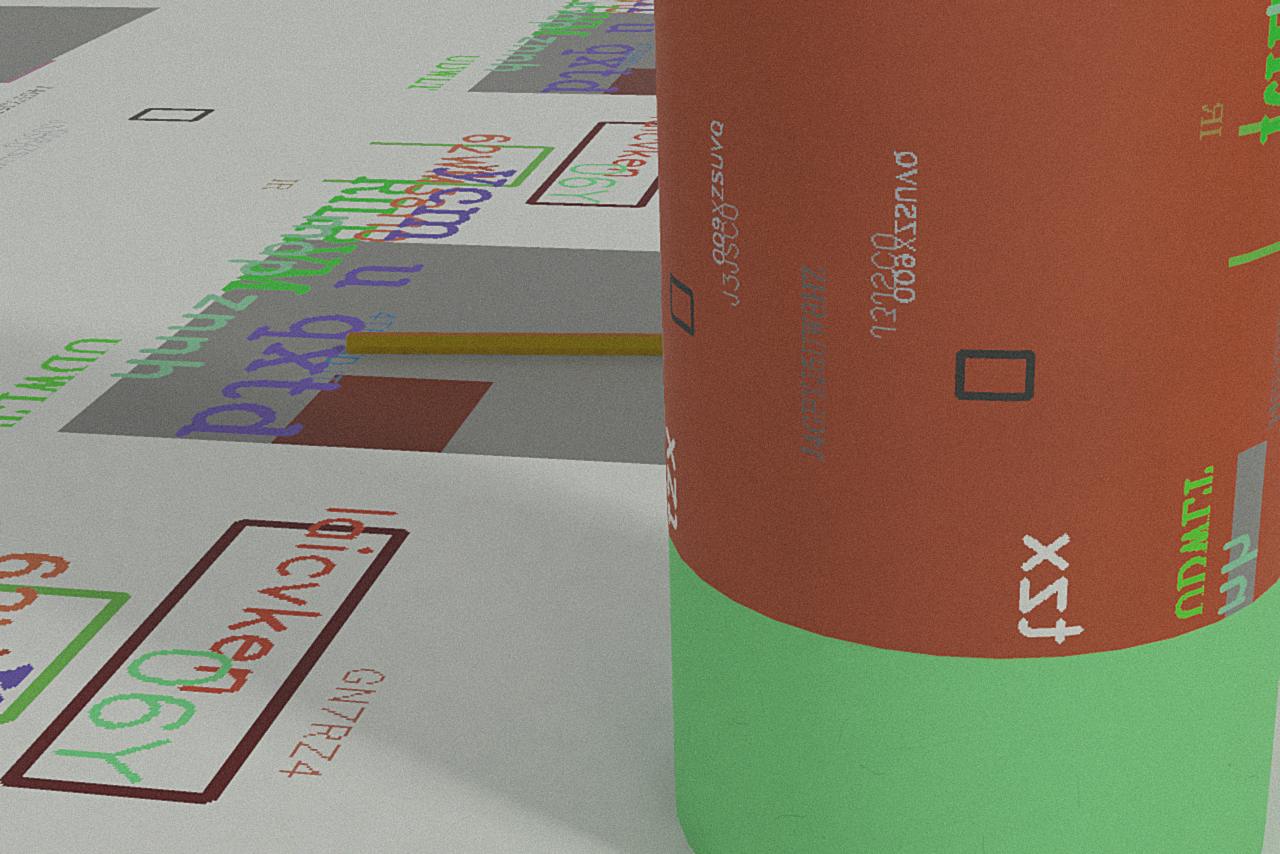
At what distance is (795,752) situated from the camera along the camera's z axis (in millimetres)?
245

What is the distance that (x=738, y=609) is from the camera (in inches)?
9.64

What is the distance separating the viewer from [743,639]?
24.6 cm

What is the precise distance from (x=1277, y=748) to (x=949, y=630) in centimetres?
8.2

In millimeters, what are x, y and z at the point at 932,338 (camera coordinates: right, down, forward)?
(30, -9, 218)

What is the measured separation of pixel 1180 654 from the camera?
0.772ft

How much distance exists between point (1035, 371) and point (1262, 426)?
31 millimetres

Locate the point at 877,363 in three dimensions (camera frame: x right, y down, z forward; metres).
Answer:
(0.025, -0.007, 0.221)

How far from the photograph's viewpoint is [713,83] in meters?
0.23

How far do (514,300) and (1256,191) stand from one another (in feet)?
0.89

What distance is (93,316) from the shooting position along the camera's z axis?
472mm

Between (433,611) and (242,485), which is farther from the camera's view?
(242,485)

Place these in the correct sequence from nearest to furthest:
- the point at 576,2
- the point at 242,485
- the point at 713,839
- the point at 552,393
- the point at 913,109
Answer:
the point at 913,109 < the point at 713,839 < the point at 242,485 < the point at 552,393 < the point at 576,2

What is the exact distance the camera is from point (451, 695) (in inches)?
12.15

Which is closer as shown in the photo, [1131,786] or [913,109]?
[913,109]

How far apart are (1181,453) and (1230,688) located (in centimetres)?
3.4

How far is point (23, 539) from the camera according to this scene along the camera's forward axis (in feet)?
1.19

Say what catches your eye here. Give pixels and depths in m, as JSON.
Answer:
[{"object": "hex key", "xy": [505, 343], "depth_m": 0.440}]
